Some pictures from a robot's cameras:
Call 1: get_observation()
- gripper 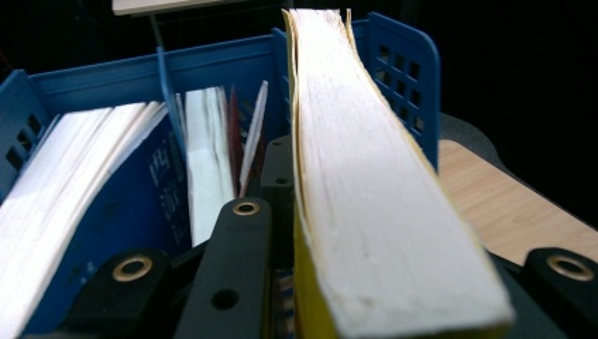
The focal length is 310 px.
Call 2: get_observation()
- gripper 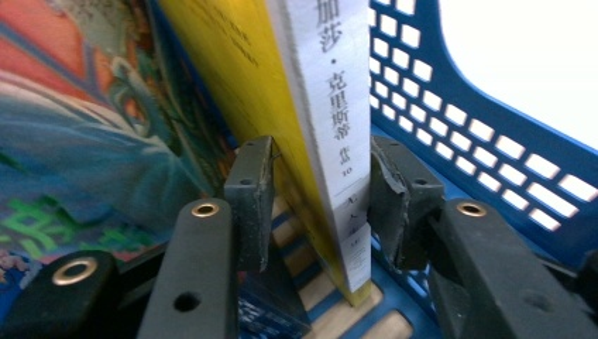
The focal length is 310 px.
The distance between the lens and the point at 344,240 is 11 centimetres.
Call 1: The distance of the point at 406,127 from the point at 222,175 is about 16 centimetres.
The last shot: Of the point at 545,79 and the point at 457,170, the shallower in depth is the point at 457,170.
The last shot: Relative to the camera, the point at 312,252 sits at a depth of 22 centimetres.
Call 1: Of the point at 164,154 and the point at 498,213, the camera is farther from the point at 498,213.
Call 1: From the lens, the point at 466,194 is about 47 centimetres away.
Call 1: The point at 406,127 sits 24 centimetres from the camera.
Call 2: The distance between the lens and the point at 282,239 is 23 centimetres.
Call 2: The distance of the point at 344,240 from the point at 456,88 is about 12 centimetres.
